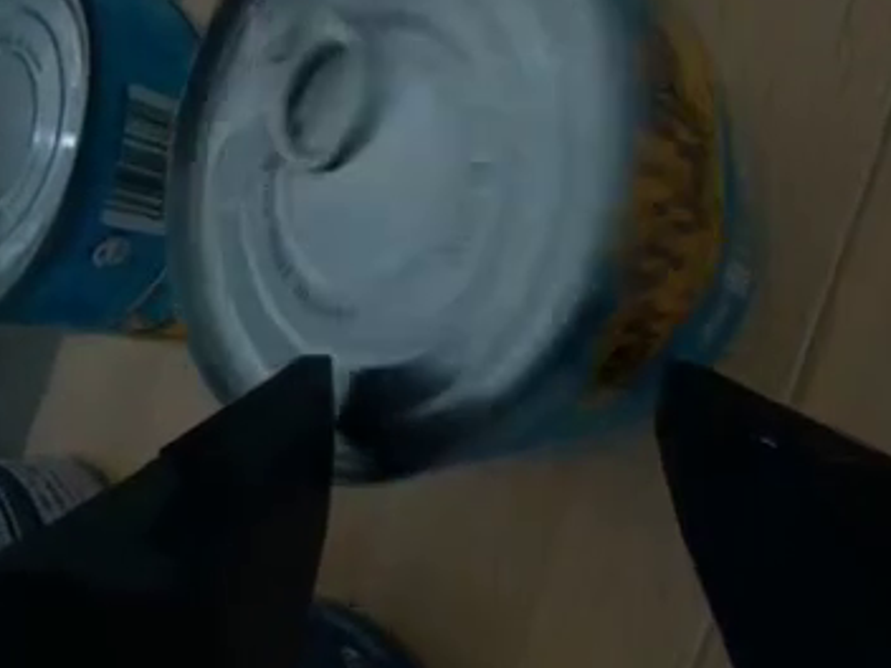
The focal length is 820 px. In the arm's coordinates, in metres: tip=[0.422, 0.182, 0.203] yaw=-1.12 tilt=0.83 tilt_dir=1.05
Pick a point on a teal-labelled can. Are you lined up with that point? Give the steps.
Teal-labelled can: at (456, 178)
Going straight down, the gripper lands at: (512, 402)
Error right in the picture ≈ -0.001 m
Error up in the picture ≈ 0.027 m
Picture right, in the arm's axes = (cos(yaw), sin(yaw)) = (cos(-1.12), sin(-1.12)) = (0.436, -0.900)
Picture up, in the arm's axes = (-sin(yaw), cos(yaw)) = (0.900, 0.436)
Move = error right × picture right + error up × picture up = -0.001 × (0.436, -0.900) + 0.027 × (0.900, 0.436) = (0.024, 0.013) m
Target = tip + move = (0.422, 0.182) + (0.024, 0.013) = (0.446, 0.195) m
Distance to move = √(0.024² + 0.013²) = 0.027 m
Lined up (within 0.02 m)? 0.027 ≥ 0.02, so no
